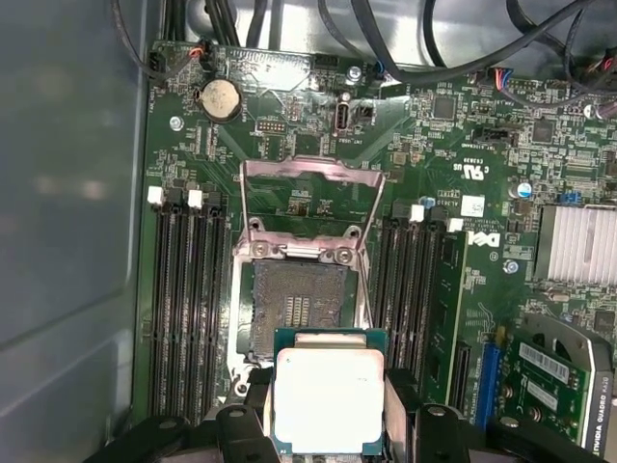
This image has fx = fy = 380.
[request] I'm wondering how far the cpu at pixel [328, 396] is from point [229, 367].
[reply] 94 mm
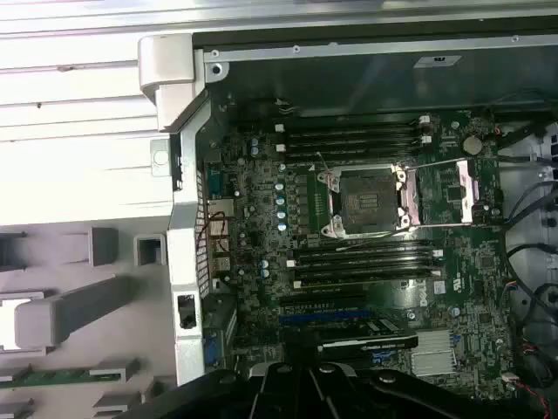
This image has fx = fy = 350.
[request] I'm wondering how far the empty black socket at pixel [366, 196] is from the green motherboard at pixel [261, 218].
[reply] 111 mm
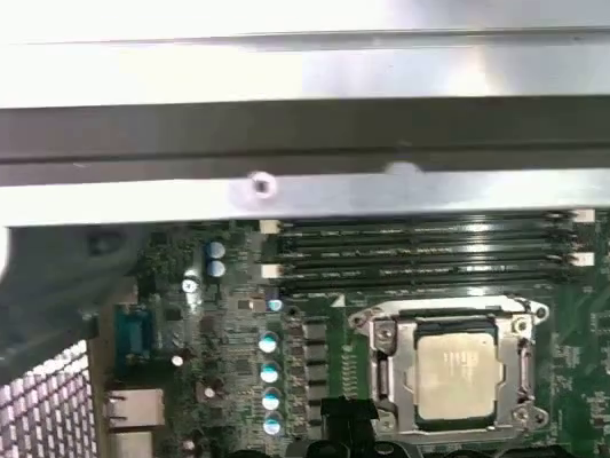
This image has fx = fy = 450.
[request] I'm wondering how far the pale silver cpu at pixel [454, 372] is from point [229, 314].
[reply] 117 mm
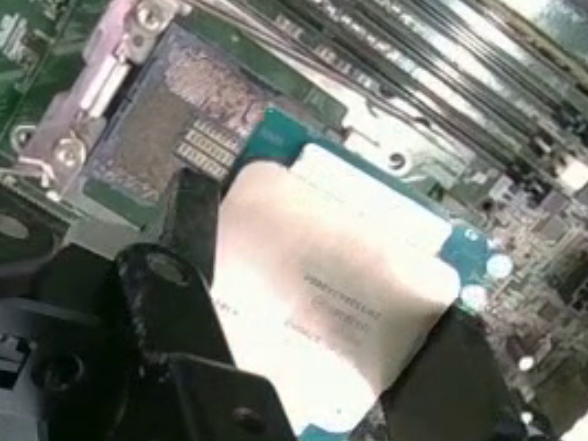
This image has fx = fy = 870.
[request] I'm wondering how far point [278, 380] is from the cpu at pixel [331, 300].
[reply] 18 mm
